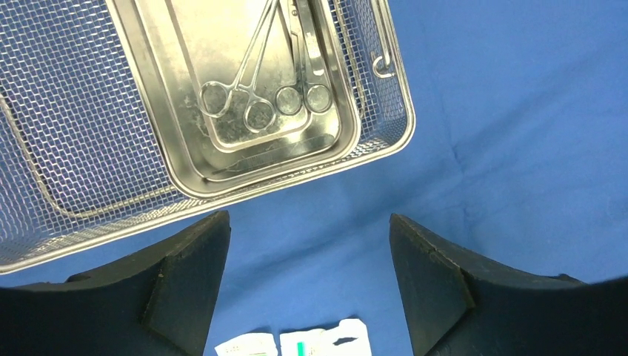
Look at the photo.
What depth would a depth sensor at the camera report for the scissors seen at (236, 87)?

11.3 inches or so.

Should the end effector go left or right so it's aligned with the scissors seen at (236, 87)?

For the scissors seen at (236, 87), it's left.

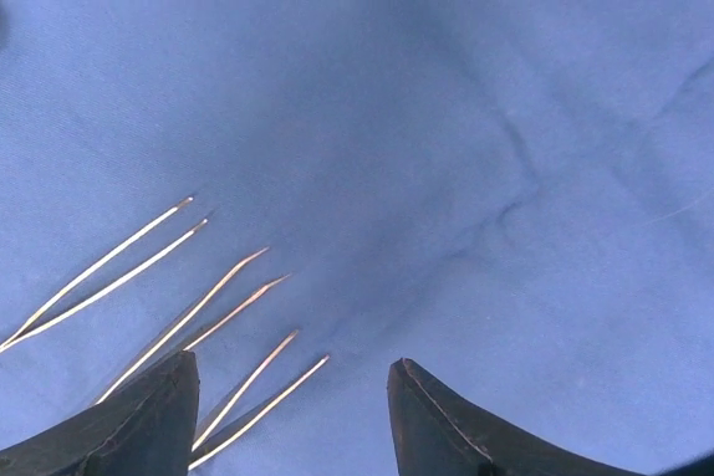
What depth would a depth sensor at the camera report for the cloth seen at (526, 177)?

6.4 inches or so.

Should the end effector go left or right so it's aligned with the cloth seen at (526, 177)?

For the cloth seen at (526, 177), it's right.

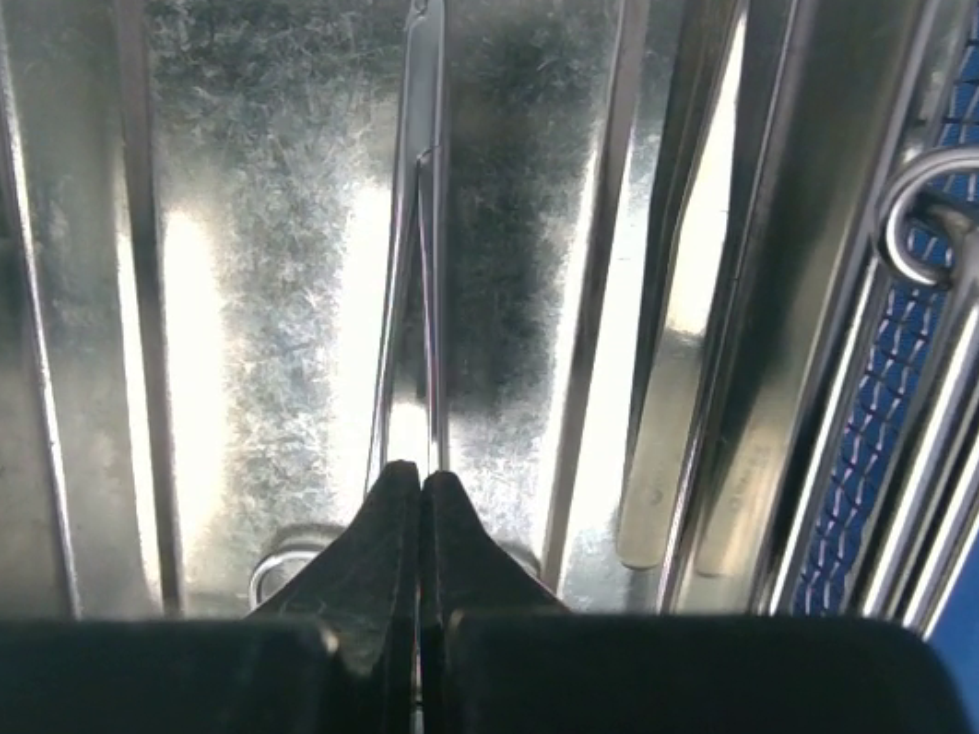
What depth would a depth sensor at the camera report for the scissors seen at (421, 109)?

5.7 inches or so.

